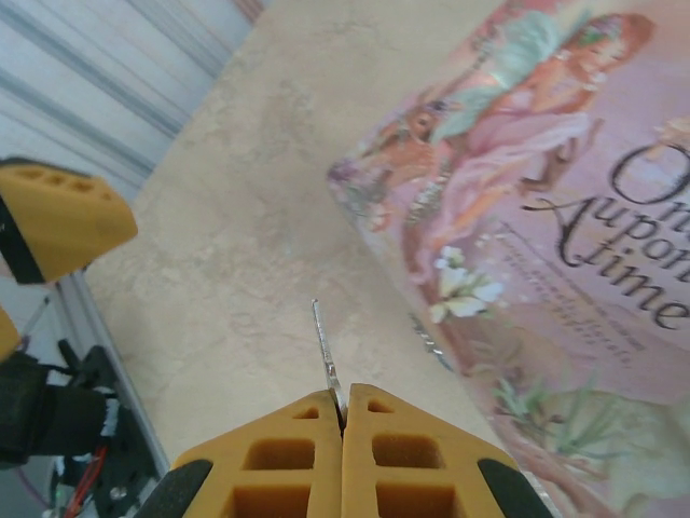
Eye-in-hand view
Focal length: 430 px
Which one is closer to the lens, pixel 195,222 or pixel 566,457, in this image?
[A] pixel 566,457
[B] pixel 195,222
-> [A]
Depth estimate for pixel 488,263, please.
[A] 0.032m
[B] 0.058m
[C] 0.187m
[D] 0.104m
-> [C]
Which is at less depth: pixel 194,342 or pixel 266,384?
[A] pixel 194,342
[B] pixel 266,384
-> [B]
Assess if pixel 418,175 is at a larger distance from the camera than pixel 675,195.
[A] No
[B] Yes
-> [B]
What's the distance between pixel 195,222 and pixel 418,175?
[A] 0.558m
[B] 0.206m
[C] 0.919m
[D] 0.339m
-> [D]
